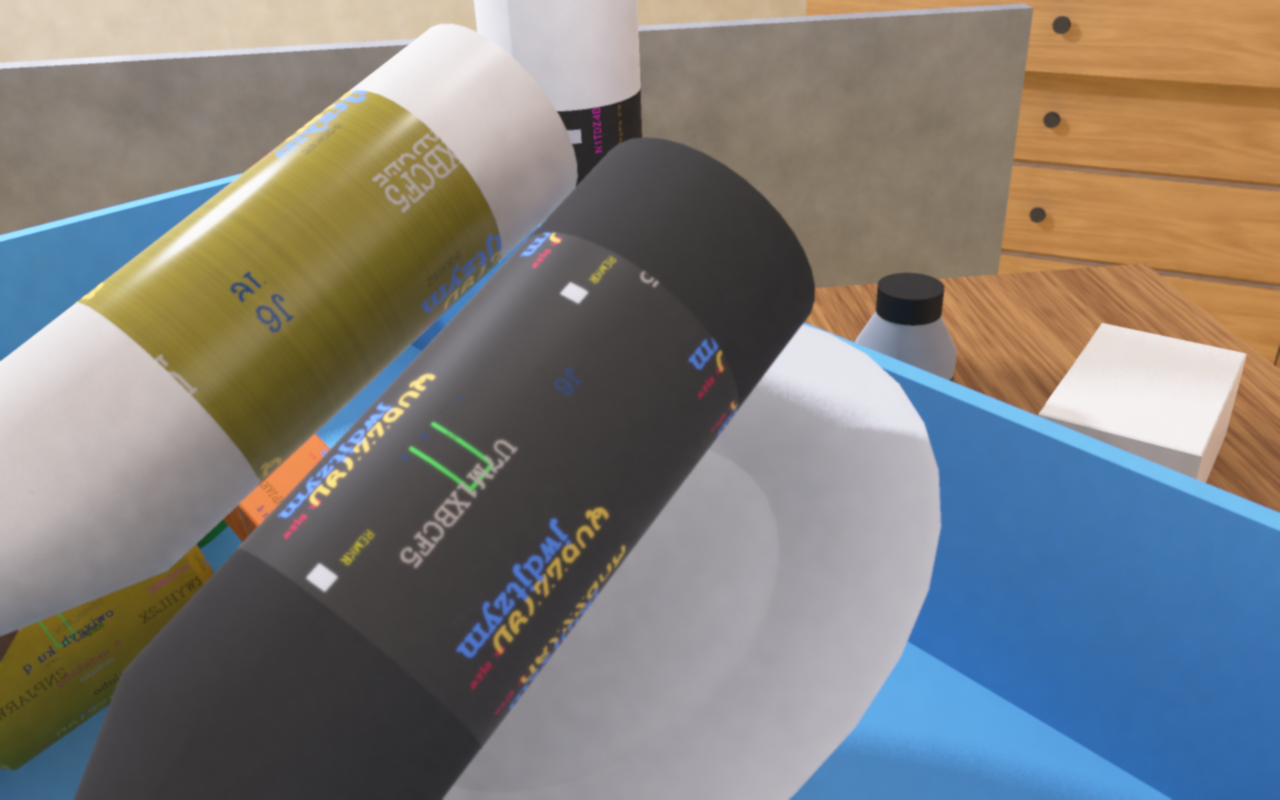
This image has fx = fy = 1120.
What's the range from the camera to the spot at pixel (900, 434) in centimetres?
32.4 centimeters.
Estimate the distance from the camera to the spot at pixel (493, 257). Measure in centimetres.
38.1 centimeters.
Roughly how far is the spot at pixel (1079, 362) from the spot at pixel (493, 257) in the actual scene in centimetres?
32.0 centimeters.
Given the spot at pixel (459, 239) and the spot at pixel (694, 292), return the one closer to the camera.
The spot at pixel (694, 292).
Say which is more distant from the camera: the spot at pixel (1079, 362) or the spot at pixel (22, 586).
The spot at pixel (1079, 362).
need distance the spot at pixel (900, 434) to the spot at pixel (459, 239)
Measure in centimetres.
15.1 centimeters.
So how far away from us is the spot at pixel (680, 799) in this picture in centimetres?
26.7 centimeters.
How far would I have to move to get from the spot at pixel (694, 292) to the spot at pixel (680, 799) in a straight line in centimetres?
12.3 centimeters.
